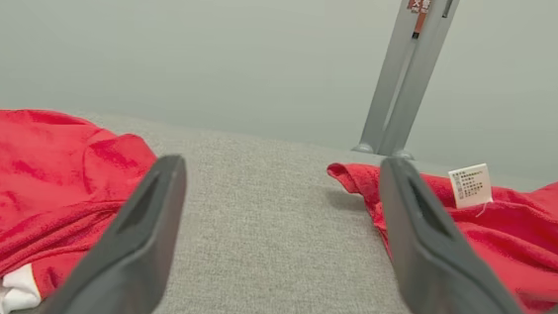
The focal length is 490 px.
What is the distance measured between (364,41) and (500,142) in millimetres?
297

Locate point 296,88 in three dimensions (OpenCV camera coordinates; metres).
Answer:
(0.027, -0.108, 0.759)

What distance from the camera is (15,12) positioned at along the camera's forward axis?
27.00 inches

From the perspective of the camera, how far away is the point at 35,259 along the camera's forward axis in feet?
0.813

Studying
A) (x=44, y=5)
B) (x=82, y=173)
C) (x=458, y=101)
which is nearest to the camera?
(x=82, y=173)

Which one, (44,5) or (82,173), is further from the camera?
(44,5)

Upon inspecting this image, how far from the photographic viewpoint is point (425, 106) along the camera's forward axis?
786 mm

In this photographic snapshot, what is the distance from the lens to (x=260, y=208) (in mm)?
354

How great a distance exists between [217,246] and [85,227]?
0.081 metres

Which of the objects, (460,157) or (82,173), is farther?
(460,157)

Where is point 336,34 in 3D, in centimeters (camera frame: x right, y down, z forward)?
(8.6, -18.3, 72.1)

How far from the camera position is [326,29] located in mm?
716

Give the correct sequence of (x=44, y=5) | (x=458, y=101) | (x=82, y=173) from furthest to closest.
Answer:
1. (x=458, y=101)
2. (x=44, y=5)
3. (x=82, y=173)

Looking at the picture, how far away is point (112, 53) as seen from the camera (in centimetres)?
72.0

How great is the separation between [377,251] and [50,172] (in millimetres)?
223

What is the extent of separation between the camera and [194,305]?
264 mm

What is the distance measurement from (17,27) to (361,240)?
62.2 centimetres

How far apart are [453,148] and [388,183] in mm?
772

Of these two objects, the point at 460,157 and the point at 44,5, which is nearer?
the point at 44,5

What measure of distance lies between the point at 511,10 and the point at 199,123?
50.2 centimetres

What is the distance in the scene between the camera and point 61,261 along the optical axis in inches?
9.82

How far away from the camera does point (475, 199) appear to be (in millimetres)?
339

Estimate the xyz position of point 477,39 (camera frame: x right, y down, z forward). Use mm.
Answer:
(298, -178, 734)
